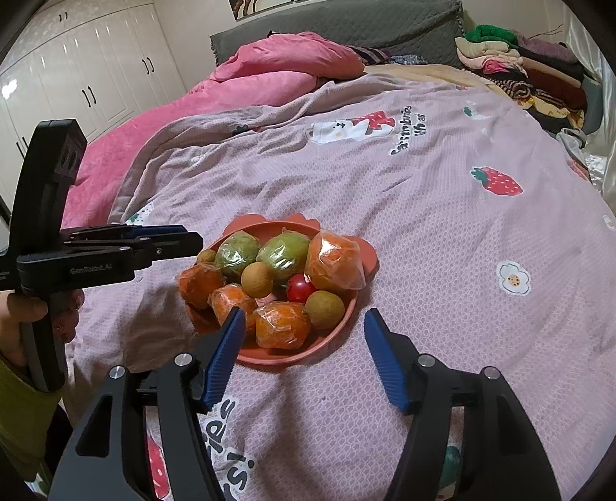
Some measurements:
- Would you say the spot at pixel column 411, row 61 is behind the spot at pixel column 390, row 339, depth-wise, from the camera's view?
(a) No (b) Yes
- (b) Yes
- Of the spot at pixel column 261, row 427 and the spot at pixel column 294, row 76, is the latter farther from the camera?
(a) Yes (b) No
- (a) Yes
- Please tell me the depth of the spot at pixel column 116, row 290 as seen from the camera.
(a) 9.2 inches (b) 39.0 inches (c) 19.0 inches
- (a) 9.2 inches
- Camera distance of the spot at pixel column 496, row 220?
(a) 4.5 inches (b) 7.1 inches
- (b) 7.1 inches
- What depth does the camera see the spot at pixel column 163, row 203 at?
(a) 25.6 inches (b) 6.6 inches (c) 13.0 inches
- (c) 13.0 inches
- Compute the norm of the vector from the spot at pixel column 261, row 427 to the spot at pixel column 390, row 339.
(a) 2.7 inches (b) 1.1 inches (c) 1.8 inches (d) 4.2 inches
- (d) 4.2 inches
